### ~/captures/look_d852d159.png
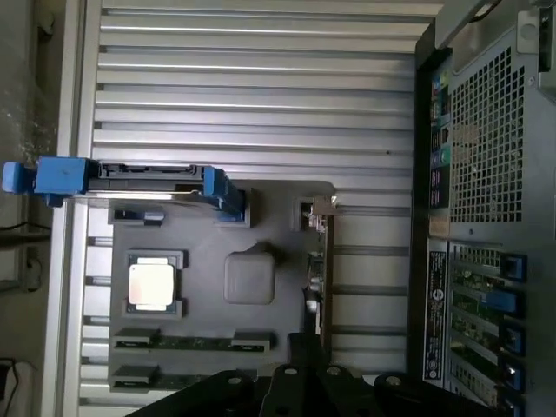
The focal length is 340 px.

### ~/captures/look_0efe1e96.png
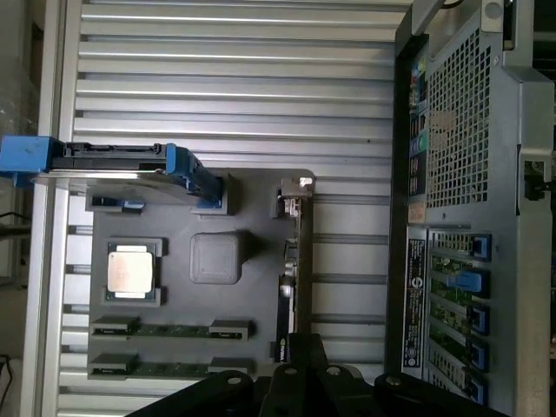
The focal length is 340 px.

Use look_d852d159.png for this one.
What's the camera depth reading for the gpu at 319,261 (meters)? 0.271 m.
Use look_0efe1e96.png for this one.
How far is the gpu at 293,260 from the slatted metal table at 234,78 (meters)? It comes to 0.204 m.
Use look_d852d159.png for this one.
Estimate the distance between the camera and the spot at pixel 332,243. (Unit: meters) It's about 0.334 m away.
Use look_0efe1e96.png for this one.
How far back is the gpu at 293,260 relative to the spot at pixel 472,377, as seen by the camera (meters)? 0.067 m, approximately.
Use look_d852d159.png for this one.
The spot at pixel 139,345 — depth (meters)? I'd say 0.310 m.
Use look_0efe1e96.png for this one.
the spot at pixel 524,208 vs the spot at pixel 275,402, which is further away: I think the spot at pixel 524,208.
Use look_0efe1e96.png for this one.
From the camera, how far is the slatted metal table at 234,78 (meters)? I'd say 0.353 m.
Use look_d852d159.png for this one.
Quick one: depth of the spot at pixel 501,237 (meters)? Depth: 0.213 m.
